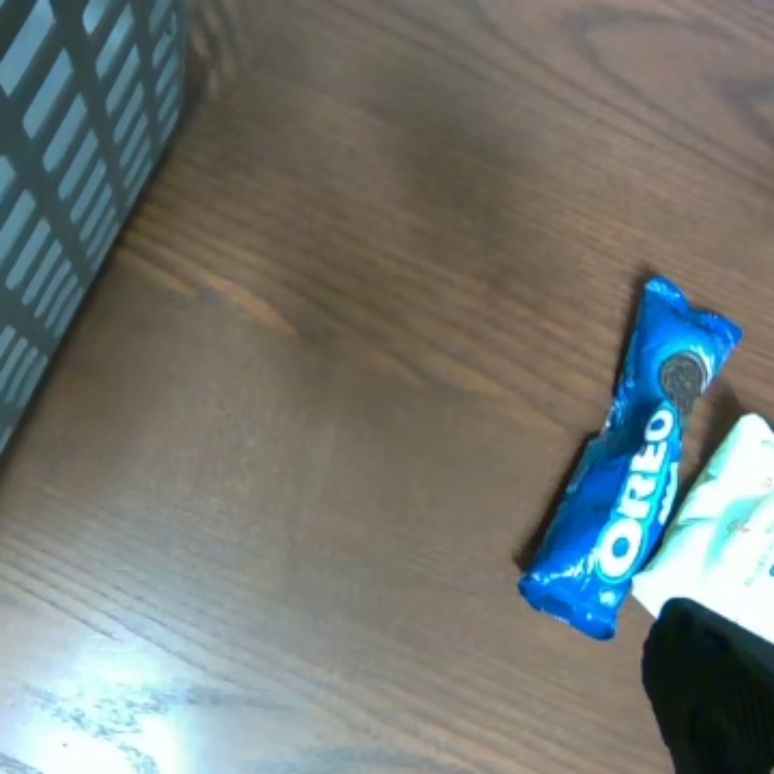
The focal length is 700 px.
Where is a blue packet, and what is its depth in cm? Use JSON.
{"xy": [598, 545], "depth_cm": 34.2}
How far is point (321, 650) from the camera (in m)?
0.360
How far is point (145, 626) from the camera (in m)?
0.355
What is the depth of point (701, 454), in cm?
39.2
